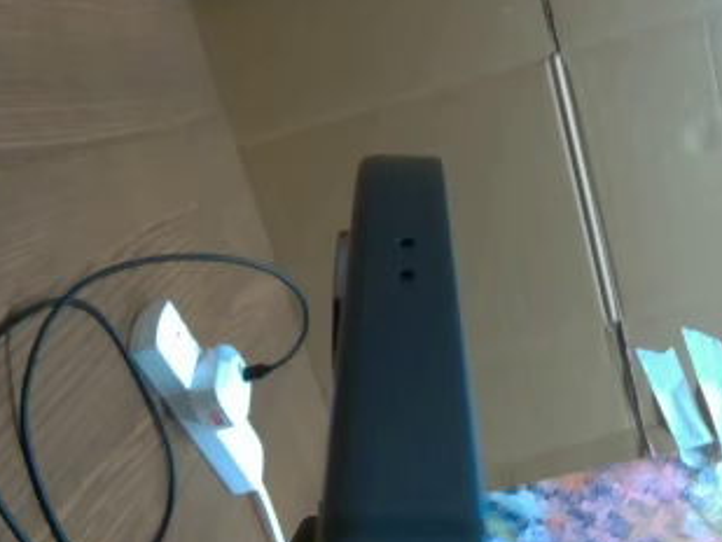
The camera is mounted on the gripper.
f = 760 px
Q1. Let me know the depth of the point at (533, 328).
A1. About 108.0 cm from the camera.

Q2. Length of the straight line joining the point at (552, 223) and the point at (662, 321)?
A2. About 21.5 cm, straight-line.

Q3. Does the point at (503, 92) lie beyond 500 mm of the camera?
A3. Yes.

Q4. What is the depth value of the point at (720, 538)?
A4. Looks like 114.9 cm.

